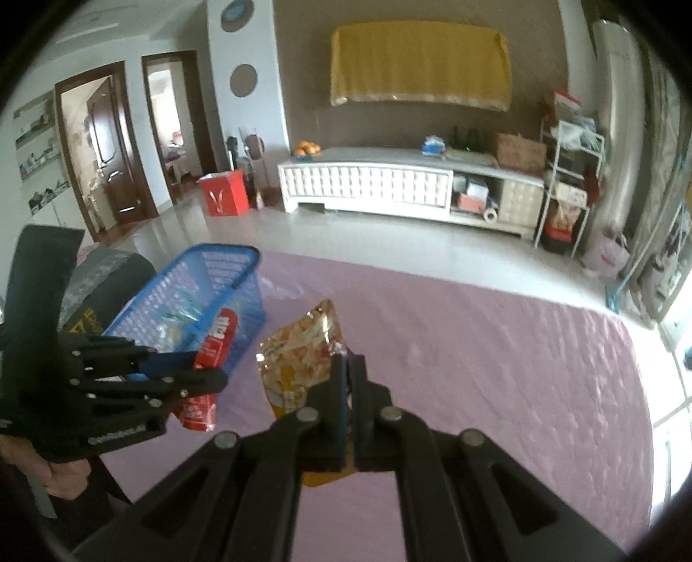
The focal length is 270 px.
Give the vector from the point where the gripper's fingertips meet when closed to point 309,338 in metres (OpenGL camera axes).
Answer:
(-0.021, 0.012, -0.012)

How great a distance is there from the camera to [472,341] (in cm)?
37.7

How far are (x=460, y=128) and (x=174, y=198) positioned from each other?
3039mm

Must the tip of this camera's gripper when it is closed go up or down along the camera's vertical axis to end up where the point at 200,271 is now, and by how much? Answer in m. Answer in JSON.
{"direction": "up", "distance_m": 0.078}

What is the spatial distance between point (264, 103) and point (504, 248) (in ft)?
6.575

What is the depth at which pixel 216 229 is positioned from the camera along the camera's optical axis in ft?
5.946

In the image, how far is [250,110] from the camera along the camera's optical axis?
1.651m

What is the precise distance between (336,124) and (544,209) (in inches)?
59.53

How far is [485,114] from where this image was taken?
47.90 inches

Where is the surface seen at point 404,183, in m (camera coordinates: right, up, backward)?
(0.342, 0.661, -1.448)

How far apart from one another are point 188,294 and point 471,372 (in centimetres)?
48.7

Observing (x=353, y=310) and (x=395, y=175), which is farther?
(x=395, y=175)

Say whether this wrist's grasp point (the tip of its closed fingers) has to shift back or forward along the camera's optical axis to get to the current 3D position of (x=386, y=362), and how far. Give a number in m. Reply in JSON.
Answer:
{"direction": "forward", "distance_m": 0.239}

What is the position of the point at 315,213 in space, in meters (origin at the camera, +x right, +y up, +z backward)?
(-0.219, 0.570, -1.795)

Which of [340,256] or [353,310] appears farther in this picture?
[340,256]

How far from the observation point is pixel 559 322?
14.68 inches

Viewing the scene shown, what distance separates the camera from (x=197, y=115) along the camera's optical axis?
2451 millimetres

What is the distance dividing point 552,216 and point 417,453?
1704mm

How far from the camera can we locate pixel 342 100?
4.647 feet

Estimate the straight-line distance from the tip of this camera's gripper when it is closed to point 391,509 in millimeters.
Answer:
221

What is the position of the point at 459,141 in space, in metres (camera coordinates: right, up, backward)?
(0.737, 0.995, -1.393)

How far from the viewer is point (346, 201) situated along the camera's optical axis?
165.3 cm

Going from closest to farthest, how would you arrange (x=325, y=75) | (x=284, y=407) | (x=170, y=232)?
(x=284, y=407) < (x=325, y=75) < (x=170, y=232)

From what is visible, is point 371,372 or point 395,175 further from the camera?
point 395,175

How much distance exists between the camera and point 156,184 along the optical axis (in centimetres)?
221.1

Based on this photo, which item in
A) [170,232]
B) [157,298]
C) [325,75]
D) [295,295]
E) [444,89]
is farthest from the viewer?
[170,232]

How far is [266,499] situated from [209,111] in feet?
12.378
